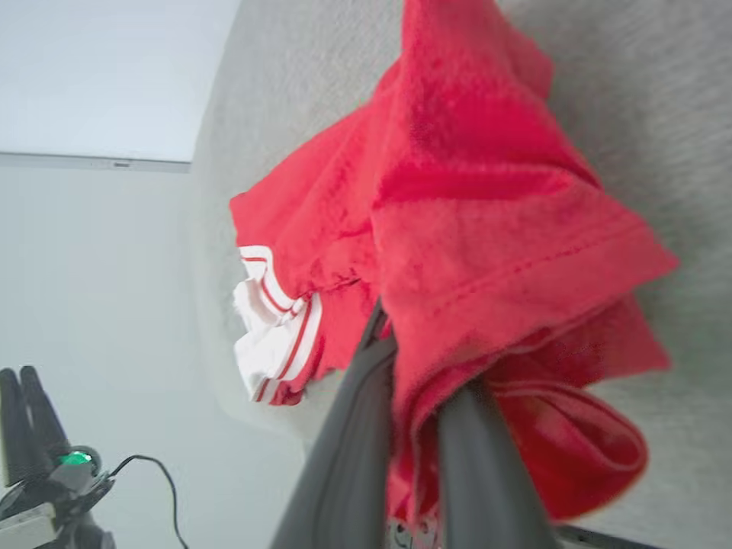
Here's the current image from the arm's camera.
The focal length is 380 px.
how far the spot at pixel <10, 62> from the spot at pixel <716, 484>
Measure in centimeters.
100.8 cm

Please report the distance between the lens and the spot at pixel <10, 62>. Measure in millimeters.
659 mm

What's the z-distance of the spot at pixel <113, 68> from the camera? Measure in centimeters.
70.7 cm

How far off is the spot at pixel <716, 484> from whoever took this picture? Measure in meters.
0.100 m

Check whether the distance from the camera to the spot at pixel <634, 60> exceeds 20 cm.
no

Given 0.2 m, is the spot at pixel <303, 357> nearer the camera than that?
no

